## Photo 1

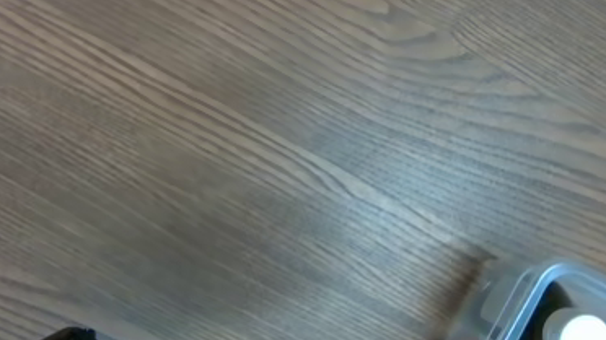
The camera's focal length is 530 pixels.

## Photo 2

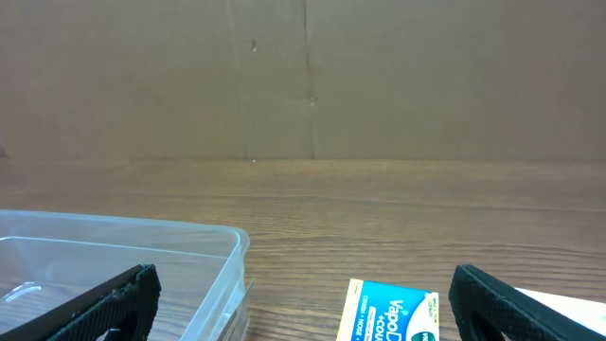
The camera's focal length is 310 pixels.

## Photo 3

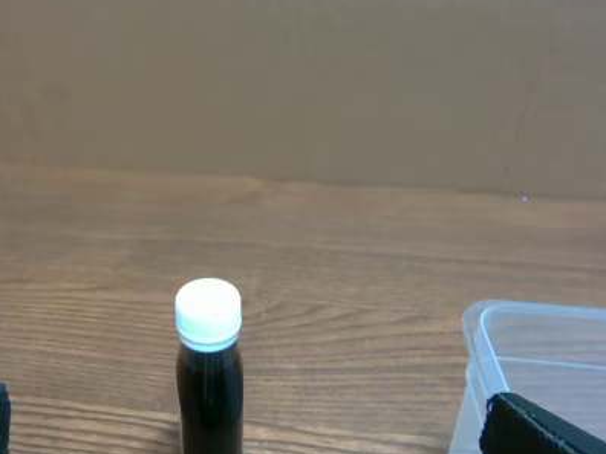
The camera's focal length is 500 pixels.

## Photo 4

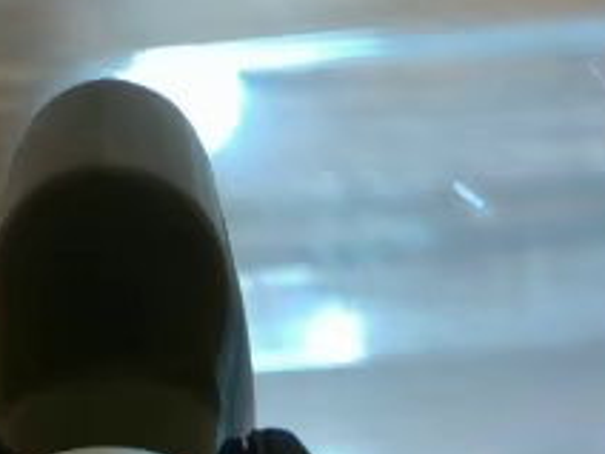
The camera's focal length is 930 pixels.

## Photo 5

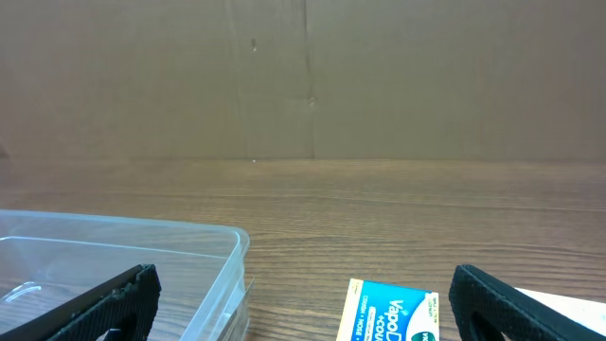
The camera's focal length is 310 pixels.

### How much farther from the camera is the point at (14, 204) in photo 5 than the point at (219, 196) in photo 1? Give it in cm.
19.7

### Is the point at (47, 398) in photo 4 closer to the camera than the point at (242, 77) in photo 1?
Yes.

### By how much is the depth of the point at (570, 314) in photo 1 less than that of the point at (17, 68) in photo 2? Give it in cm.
40.9

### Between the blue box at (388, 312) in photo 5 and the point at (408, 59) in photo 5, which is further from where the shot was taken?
point at (408, 59) in photo 5

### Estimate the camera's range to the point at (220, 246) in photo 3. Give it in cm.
47.2

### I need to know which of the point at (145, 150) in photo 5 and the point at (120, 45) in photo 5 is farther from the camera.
point at (145, 150) in photo 5

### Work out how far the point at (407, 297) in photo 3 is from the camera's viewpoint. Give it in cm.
42.5

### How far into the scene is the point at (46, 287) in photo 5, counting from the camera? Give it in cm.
36.5

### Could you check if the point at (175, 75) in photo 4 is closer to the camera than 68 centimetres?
Yes.

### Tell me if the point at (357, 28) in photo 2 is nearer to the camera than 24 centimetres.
No.

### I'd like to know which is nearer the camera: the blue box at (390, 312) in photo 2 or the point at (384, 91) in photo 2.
blue box at (390, 312) in photo 2

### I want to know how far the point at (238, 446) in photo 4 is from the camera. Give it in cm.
9.5

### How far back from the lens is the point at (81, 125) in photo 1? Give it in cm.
36.9

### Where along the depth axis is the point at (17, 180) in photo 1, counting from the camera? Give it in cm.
36.6

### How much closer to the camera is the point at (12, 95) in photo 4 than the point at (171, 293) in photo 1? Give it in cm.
5.7

